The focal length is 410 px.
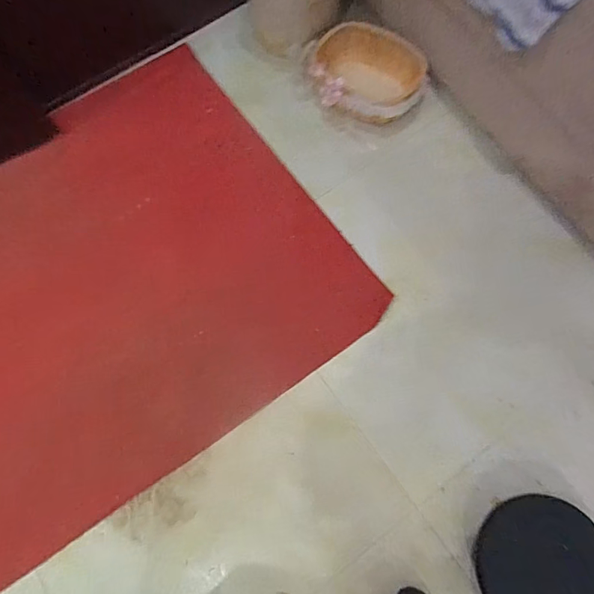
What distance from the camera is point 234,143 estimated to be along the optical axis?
1.23m

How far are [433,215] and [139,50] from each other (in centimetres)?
125.4

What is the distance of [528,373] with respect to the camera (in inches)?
40.27

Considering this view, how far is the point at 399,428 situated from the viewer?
103.4cm

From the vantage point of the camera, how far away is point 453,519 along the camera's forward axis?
3.113ft

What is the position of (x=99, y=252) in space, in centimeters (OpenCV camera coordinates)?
(-57.9, -13.1, 121.6)

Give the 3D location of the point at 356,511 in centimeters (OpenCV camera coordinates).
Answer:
(13.9, 50.5, 97.4)

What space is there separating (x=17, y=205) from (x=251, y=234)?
0.72m

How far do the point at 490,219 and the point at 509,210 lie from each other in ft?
0.18

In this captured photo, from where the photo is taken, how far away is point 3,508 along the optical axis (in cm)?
103.4

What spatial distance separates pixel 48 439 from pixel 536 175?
4.844ft

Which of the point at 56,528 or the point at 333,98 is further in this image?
the point at 333,98

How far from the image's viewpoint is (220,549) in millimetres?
952

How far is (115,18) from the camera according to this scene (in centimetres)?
144.3

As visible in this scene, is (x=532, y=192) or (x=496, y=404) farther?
(x=532, y=192)

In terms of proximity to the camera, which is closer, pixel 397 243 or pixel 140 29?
pixel 397 243

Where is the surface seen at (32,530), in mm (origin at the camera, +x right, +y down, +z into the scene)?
(-647, 572, 1016)

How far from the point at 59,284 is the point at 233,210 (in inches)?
21.62

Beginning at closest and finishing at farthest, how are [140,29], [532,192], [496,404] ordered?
[496,404]
[532,192]
[140,29]

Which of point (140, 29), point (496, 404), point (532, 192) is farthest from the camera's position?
point (140, 29)

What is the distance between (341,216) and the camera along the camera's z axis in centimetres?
116.7

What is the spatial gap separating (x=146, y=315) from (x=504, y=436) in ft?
3.20

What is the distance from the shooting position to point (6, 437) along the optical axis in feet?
3.60
